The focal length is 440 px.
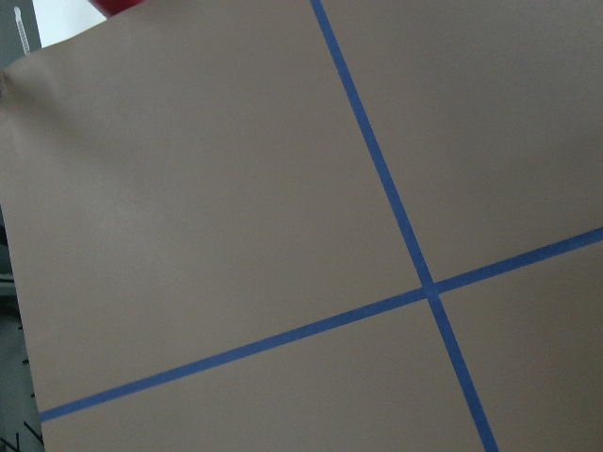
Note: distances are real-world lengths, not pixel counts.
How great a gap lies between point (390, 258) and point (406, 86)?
15.7 centimetres

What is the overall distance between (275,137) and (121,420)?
30.1 centimetres

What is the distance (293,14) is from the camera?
17.07 inches

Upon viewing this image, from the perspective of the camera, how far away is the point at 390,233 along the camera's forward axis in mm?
378

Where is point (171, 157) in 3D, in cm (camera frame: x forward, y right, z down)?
(43.8, -13.1, -7.1)

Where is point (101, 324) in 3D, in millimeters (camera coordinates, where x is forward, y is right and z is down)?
(425, -195, 93)

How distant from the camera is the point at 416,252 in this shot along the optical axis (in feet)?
1.22

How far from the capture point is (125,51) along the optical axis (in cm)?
47.1

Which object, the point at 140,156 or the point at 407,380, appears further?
the point at 140,156

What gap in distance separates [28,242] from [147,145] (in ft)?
0.54

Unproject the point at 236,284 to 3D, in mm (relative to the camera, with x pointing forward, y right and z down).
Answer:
(402, -60, 52)

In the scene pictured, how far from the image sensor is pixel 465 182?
0.37m

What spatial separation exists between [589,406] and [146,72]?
50.0 cm

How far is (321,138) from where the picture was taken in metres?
0.41

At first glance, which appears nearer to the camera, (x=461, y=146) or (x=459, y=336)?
(x=459, y=336)

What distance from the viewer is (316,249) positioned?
15.37 inches

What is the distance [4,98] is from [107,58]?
0.14 m

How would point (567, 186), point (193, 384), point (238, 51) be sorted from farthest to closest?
point (238, 51) > point (193, 384) > point (567, 186)

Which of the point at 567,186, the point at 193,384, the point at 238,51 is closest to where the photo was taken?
the point at 567,186

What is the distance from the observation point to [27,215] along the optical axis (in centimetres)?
46.5

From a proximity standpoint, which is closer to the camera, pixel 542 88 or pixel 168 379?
pixel 542 88

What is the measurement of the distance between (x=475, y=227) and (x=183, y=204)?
0.878 feet

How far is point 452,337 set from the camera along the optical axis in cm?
35.5
